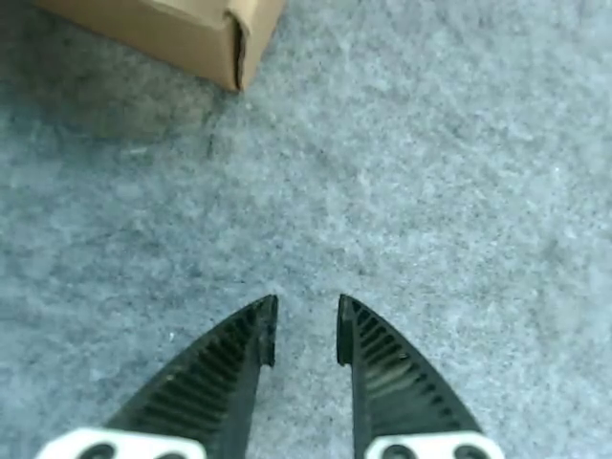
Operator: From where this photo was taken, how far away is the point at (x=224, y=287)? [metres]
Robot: 0.131
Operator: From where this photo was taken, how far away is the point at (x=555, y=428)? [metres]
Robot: 0.142
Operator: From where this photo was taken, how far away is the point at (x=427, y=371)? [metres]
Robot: 0.095
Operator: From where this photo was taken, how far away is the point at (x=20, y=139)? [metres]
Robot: 0.127
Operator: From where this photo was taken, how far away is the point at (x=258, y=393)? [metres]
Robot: 0.130
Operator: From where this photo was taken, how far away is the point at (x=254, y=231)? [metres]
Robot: 0.134
